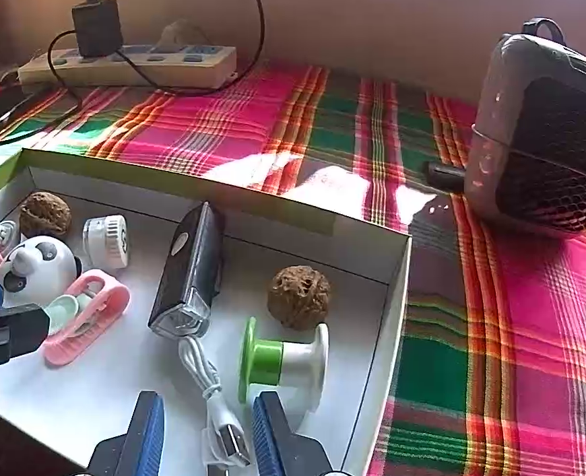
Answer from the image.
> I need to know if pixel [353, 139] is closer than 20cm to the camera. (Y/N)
N
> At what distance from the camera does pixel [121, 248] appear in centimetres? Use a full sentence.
The distance from the camera to pixel [121, 248] comes out to 18.8cm.
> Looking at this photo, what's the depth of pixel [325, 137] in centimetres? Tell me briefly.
The scene depth at pixel [325, 137] is 33.3cm.
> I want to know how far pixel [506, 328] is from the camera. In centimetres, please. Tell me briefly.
Measured from the camera, pixel [506, 328] is 20.6cm away.
